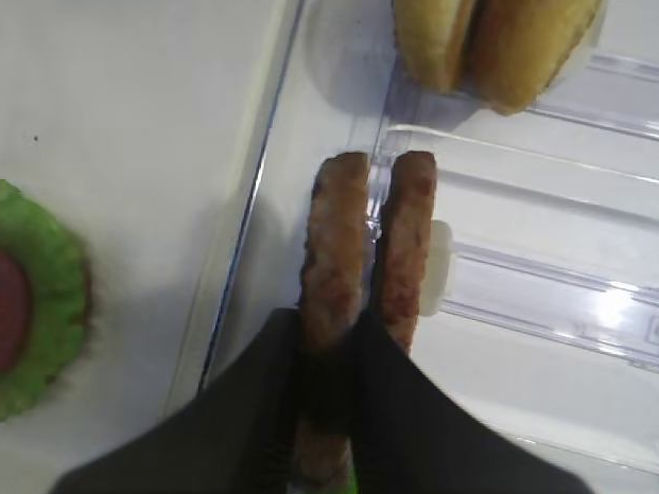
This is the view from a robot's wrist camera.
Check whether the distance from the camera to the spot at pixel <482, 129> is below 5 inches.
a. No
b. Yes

a

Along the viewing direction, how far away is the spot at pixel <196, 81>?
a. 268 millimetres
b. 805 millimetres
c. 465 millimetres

a

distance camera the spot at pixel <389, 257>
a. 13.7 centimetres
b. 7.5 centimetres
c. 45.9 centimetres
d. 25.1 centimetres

a

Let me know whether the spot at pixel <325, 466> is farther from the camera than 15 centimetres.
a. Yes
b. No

b

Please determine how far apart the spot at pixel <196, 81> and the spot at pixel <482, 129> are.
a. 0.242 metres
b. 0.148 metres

b

